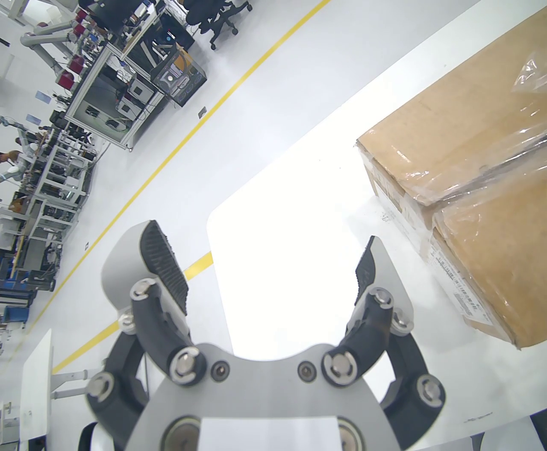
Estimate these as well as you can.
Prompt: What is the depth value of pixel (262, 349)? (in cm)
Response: 40.6 cm

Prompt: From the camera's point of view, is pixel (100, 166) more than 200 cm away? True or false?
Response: True

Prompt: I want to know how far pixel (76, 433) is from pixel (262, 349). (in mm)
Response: 3068 mm

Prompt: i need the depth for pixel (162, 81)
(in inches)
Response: 88.4 in

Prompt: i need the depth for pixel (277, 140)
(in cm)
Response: 142.3 cm

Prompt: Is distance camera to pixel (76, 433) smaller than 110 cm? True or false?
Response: False

